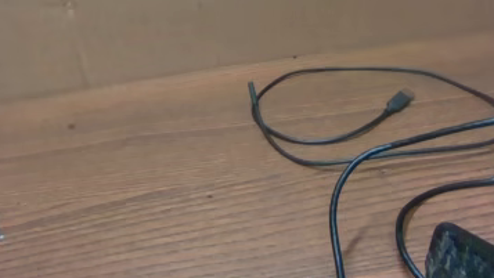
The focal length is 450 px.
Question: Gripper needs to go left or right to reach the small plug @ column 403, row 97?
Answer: Right, as far as I can tell.

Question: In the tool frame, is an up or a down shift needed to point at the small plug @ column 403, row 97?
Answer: Move down.

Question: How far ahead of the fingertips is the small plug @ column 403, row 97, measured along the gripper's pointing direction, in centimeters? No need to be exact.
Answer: I'd say 35 cm.

